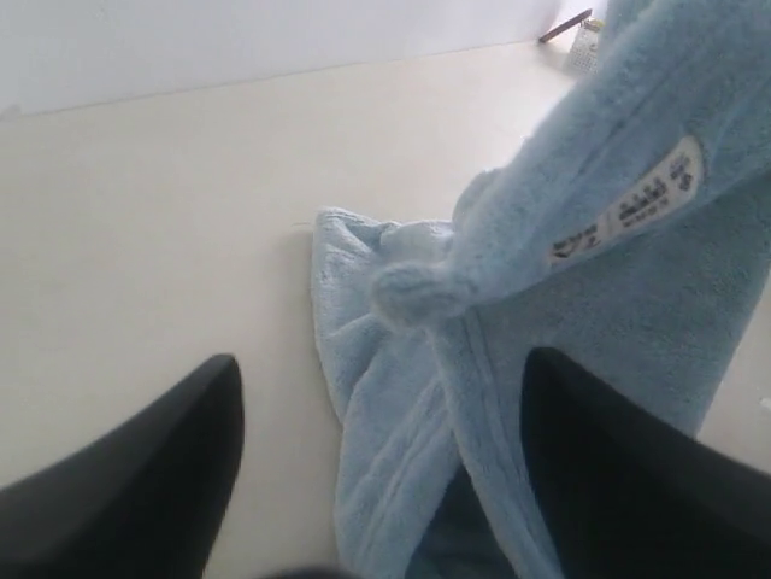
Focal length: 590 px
Input: Which way in the image, up or down, should the robot move the small white label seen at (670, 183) to put it at the towel seen at (593, 280)? Answer in JSON.
Output: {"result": "down"}
Input: Based on this photo, does the end effector appear right of the towel seen at (593, 280)? Answer in JSON.
Output: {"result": false}
Input: Is the small white label to be moved right or left in the image to line up with the gripper, which stays still? Answer in JSON.
Output: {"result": "left"}
Input: Quick check: if the gripper pushes 20 centimetres straight ahead, do the fingertips go beyond the towel seen at (593, 280)? Answer in JSON.
Output: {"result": true}
